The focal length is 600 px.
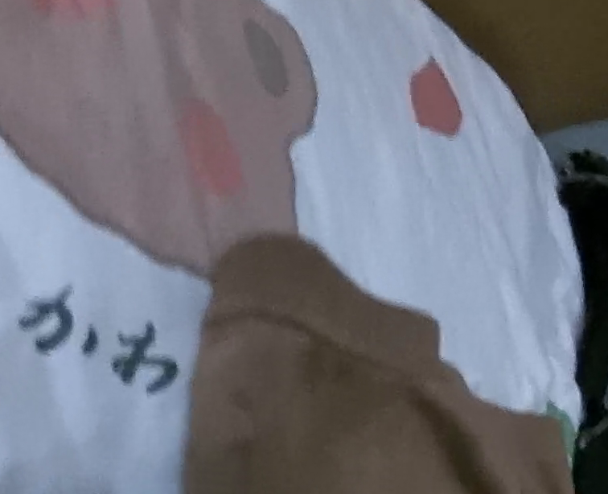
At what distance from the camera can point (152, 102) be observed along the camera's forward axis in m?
0.182

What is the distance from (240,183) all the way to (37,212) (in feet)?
0.261

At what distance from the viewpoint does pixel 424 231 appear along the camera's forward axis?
0.990 feet

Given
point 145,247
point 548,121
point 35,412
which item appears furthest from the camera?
point 548,121

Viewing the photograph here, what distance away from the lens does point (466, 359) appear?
30.1 centimetres

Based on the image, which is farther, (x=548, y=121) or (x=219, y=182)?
(x=548, y=121)

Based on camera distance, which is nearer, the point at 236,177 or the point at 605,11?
the point at 236,177

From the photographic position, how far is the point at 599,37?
16.42 inches

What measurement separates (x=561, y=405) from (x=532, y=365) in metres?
0.047

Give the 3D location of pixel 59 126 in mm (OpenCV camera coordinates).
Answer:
(-67, -36, 155)

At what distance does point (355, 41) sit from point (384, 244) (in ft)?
0.399

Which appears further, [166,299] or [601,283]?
[601,283]

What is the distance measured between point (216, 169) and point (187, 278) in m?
0.044

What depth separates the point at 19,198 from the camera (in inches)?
5.54

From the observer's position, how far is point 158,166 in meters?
0.178

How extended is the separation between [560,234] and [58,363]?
42.8cm

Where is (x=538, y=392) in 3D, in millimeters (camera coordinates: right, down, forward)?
(156, 88, 358)

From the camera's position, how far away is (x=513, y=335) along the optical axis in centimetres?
35.3

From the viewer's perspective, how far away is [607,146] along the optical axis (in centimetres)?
52.0

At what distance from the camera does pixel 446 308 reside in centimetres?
29.8

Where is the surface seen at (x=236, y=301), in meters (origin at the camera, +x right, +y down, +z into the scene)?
(-0.020, 0.016, 0.170)

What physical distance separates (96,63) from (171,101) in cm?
3.0

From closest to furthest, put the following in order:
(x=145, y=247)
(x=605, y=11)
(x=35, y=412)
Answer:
1. (x=35, y=412)
2. (x=145, y=247)
3. (x=605, y=11)
